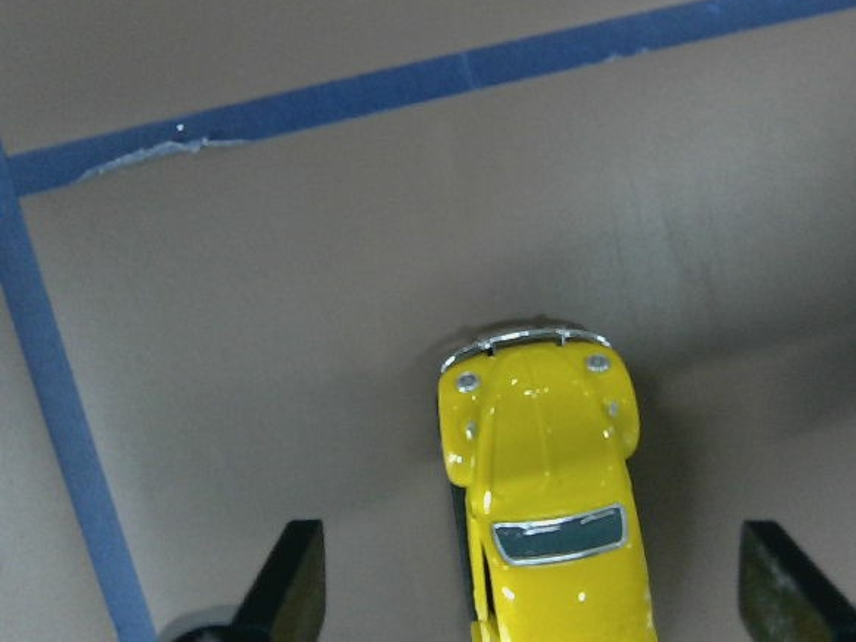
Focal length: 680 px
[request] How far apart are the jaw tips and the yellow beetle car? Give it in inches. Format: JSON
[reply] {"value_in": 1.3}
